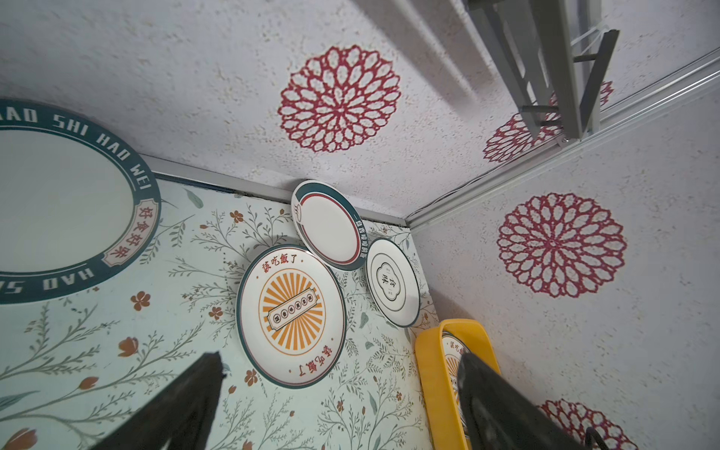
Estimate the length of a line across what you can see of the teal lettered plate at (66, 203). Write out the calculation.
Physical span ≈ 17.3 cm
Opposite edges: (80, 116), (80, 290)
Apparent span = 290 - 116 = 174 px
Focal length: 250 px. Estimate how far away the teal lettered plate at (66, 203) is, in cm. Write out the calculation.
Depth = focal length * physical span / apparent span = 250 * 17.3 / 174 = 24.9 cm
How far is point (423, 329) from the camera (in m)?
0.567
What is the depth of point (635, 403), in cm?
44.2
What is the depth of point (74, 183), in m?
0.249
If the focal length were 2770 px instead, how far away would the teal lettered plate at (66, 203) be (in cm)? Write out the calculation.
Depth = focal length * physical span / apparent span = 2770 * 17.3 / 174 = 275.4 cm
